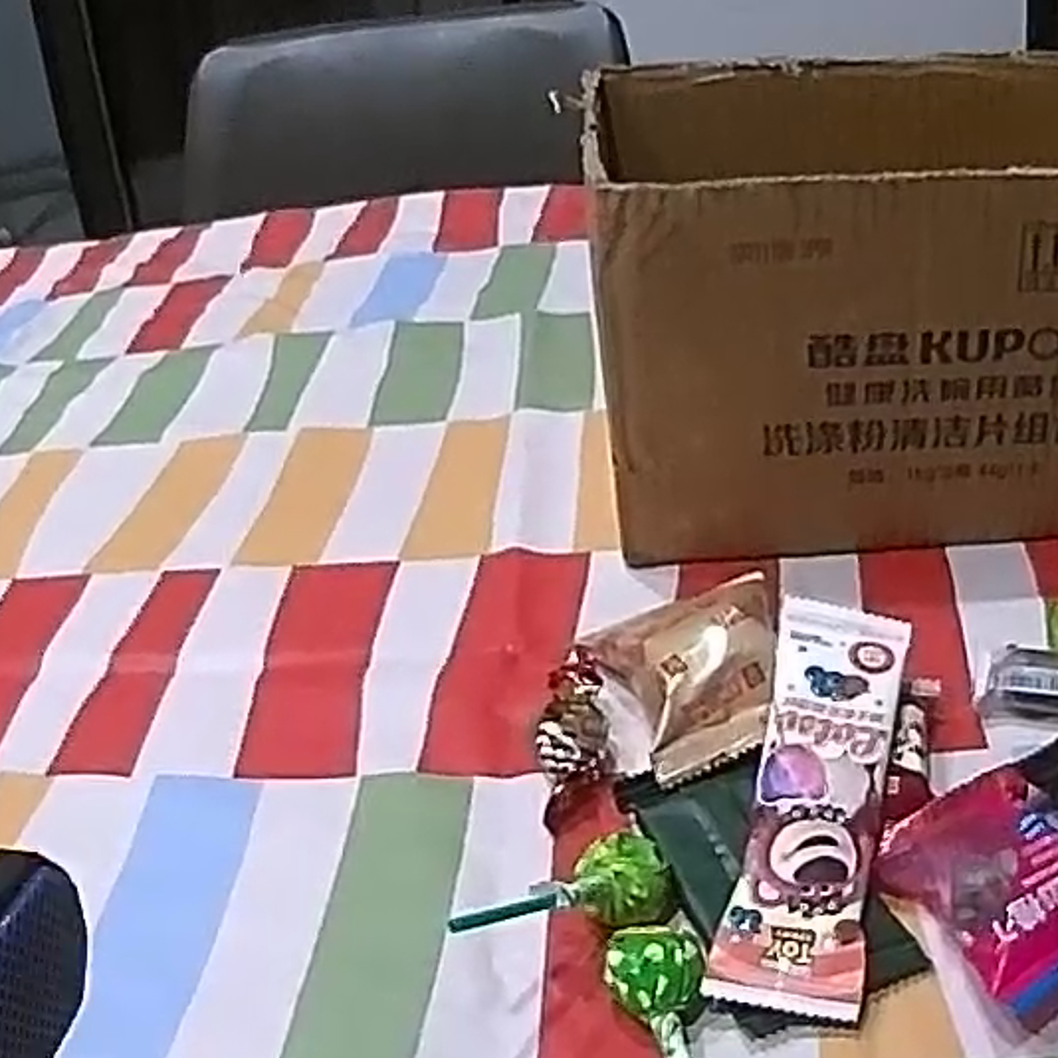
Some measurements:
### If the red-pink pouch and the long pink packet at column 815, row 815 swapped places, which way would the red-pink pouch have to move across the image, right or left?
left

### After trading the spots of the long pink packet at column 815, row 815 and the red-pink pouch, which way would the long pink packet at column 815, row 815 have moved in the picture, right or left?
right

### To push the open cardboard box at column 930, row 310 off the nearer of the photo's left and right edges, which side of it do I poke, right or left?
left

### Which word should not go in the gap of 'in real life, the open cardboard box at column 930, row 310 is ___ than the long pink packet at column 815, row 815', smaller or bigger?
smaller

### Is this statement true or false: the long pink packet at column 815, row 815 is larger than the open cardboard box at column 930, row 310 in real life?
false

